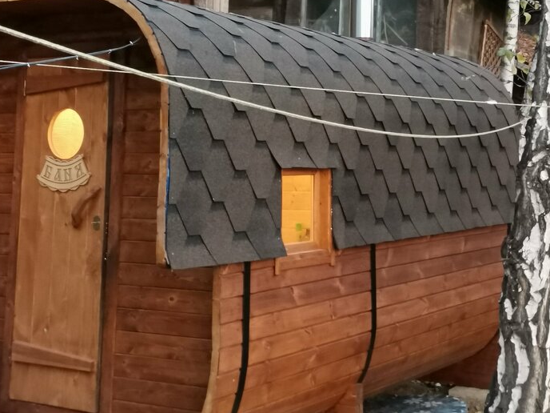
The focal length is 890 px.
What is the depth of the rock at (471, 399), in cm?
769.5
